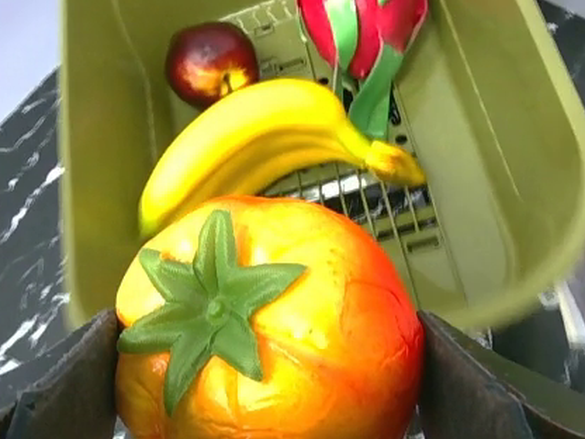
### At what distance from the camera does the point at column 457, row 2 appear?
39.7 centimetres.

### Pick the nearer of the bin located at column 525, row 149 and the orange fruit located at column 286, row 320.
The orange fruit.

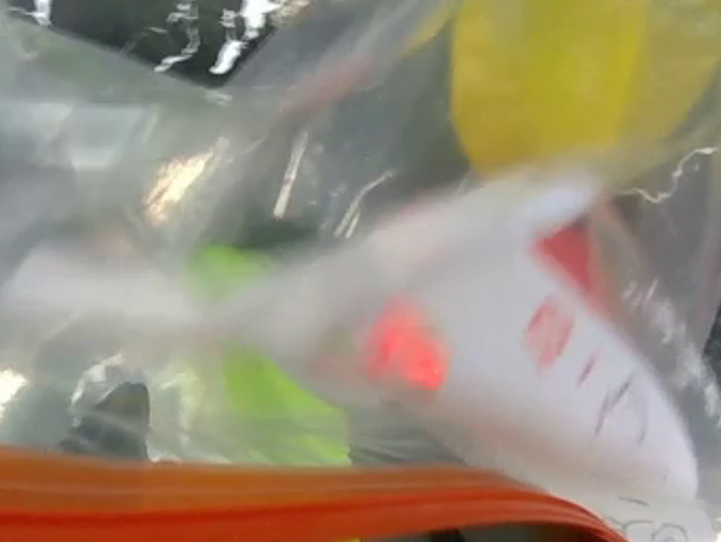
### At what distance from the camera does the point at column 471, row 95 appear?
22.4 centimetres.

